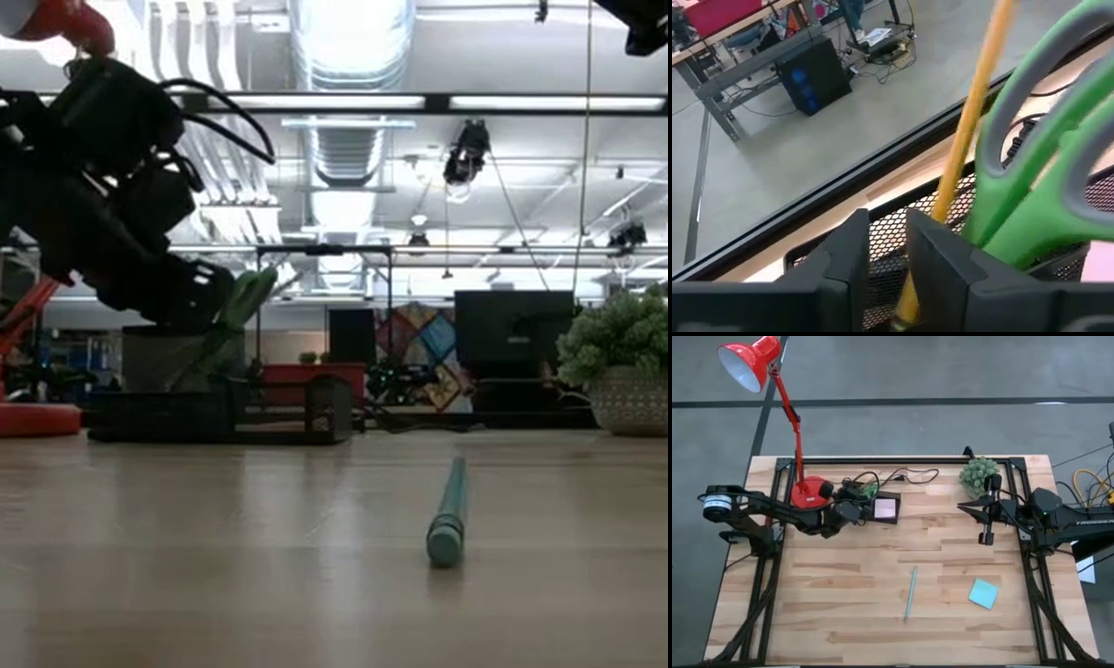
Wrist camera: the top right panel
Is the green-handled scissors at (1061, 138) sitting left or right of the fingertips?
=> Right.
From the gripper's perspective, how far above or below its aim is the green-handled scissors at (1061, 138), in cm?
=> Up by 3.3 cm.
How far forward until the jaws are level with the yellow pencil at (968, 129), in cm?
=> Roughly 1.6 cm.
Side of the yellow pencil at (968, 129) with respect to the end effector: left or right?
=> Right.
